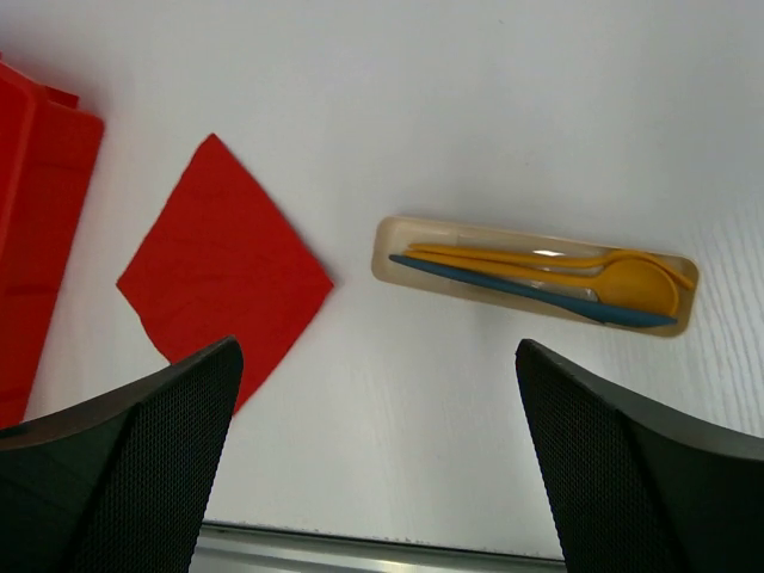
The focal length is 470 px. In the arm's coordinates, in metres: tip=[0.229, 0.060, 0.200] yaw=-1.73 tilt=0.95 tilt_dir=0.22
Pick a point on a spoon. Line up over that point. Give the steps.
Spoon: pixel (633, 283)
Going straight down, the gripper lands at: (505, 310)
Gap right in the picture ≈ 0.075 m
Gap up in the picture ≈ 0.018 m
Picture right, in the arm's axes = (cos(yaw), sin(yaw)) = (cos(-1.73), sin(-1.73)) = (-0.159, -0.987)
Picture up, in the arm's axes = (-sin(yaw), cos(yaw)) = (0.987, -0.159)
Move = gap right * picture right + gap up * picture up = 0.075 * (-0.159, -0.987) + 0.018 * (0.987, -0.159) = (0.006, -0.077) m
New position = tip + move = (0.229, 0.060) + (0.006, -0.077) = (0.235, -0.017) m
Distance to move = sqrt(0.006^2 + (-0.077)^2) = 0.077 m
Lined up before moving (within 0.02 m)? 0.077 >= 0.02, so no
